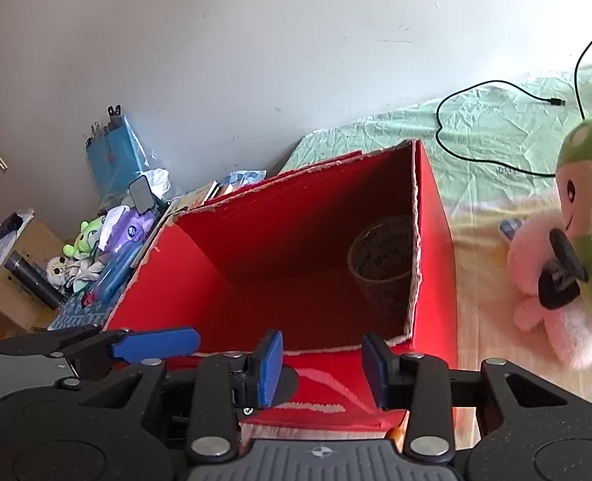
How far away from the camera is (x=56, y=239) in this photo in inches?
46.17

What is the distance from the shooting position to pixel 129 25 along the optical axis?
0.70m

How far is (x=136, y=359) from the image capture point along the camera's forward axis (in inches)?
7.97

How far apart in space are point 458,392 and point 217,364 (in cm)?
6.3

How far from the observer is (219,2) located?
0.62m

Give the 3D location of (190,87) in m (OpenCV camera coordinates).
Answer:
(-0.247, -0.351, 0.788)

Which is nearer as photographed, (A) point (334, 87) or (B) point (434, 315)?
(B) point (434, 315)

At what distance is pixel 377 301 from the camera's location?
0.31m

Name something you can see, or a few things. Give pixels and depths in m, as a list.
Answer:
- plain white wall (232,23): 0.644 m

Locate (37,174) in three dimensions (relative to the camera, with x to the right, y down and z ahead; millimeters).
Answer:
(-1109, -283, 1296)

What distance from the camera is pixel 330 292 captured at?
0.41m

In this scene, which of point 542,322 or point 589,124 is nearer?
point 589,124

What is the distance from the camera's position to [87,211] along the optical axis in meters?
1.33

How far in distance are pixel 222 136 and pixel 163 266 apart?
1.760ft

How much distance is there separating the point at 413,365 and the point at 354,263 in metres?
0.24

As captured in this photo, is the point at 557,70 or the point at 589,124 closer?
the point at 589,124

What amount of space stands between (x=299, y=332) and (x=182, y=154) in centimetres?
71.7

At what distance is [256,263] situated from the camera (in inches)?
18.03
